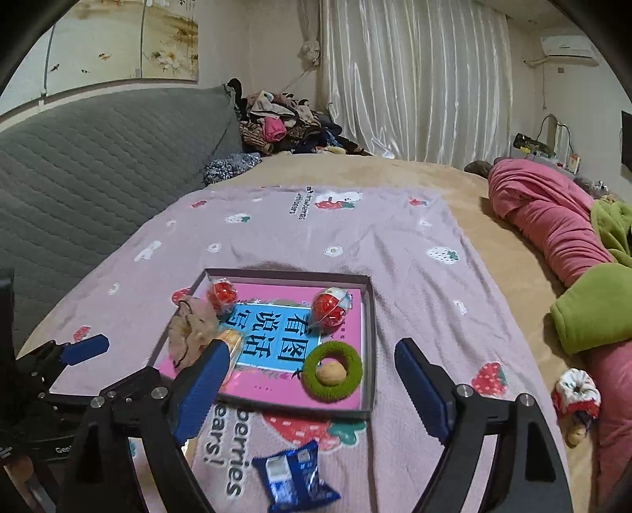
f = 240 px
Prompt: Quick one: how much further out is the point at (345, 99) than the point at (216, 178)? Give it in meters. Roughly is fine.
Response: 0.80 meters

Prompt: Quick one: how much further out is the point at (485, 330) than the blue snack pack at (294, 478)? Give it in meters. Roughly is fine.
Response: 0.15 meters

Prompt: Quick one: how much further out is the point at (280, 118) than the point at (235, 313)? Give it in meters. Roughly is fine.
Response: 1.17 meters

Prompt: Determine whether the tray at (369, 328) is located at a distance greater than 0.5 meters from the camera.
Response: no

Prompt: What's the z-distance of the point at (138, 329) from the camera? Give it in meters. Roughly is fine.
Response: 0.35 meters

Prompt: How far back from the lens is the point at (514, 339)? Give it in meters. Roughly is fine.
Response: 0.29 meters

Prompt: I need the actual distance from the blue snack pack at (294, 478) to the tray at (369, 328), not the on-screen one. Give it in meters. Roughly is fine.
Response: 0.23 meters

